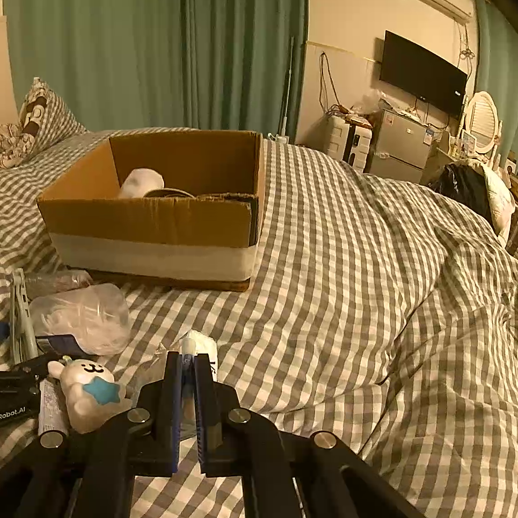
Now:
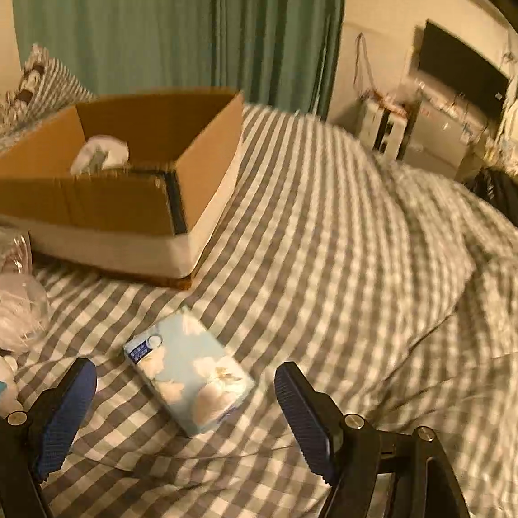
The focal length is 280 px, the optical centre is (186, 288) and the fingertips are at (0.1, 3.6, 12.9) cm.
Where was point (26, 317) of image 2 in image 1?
[109, 327]
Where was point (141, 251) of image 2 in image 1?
[216, 261]
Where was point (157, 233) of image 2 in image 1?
[236, 245]
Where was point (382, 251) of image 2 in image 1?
[374, 250]
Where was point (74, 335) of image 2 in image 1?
[162, 337]
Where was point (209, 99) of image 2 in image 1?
[240, 137]
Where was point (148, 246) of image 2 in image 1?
[224, 257]
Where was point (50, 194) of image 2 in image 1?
[139, 215]
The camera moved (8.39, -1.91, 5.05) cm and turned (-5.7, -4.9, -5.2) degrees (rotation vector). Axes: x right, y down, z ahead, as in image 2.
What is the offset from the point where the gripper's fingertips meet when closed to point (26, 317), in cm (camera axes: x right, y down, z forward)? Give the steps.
In image 1: (109, 327)
Lens distortion: too large to triangulate
Depth by eye ≈ 20.8 cm
Right of the camera ≈ -13.5 cm
Down from the camera ≈ 2.5 cm
From the fingertips = (right, down, depth) - fingertips = (-13.5, 2.5, 20.8) - (0.1, 3.6, 12.9) = (-13.6, -1.1, 7.9) cm
Between the fingers? no
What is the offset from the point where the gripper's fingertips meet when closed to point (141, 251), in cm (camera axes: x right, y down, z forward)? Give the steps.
In image 1: (216, 261)
Lens distortion: small
Without the rotation = (216, 261) rotated by (5.7, 4.9, 5.2) degrees = (245, 236)
Shift in x = 245 - 141 = 104 px
Pixels from centre = 245 - 186 = 59 px
Depth = (focal length · move right - pixels from centre · move ahead) / shift = (280 · 8.39 - 59 · 5.05) / 104 = (2349.2 - 297.95) / 104 = 2051.25 / 104 = 19.7 cm
Right of the camera = (x - centre x) · depth / focal length = (141 - 186) · 19.7 / 280 = -3.2 cm
Down from the camera = (y - centre y) · depth / focal length = (251 - 288) · 19.7 / 280 = -2.6 cm
From the fingertips = (right, down, depth) - fingertips = (-3.2, -2.6, 19.7) - (0.1, 3.6, 12.9) = (-3.3, -6.2, 6.8) cm
Between the fingers? no
